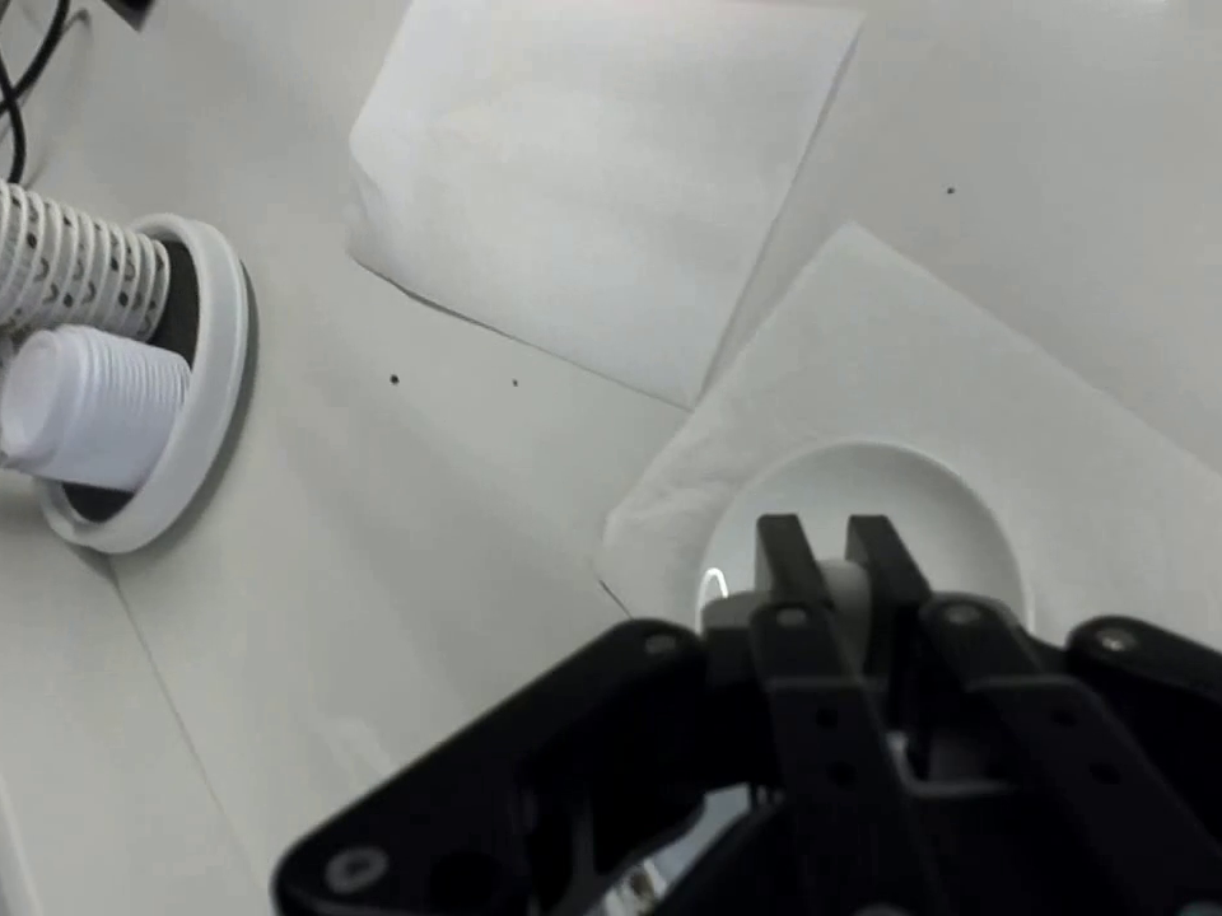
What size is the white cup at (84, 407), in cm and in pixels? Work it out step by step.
Actual size ~ 10.4 cm
Edges: (3, 383), (170, 433)
Apparent size = sqrt((170 - 3)**2 + (433 - 383)**2) = 174 px
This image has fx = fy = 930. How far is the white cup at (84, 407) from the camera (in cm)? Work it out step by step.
Distance = focal length * actual size / apparent size = 930 * 10.4 / 174 = 55.6 cm
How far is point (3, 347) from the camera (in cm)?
60.2
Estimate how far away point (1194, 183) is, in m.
0.293
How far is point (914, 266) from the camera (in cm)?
34.5
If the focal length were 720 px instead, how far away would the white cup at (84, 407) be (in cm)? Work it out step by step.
Distance = focal length * actual size / apparent size = 720 * 10.4 / 174 = 43.0 cm
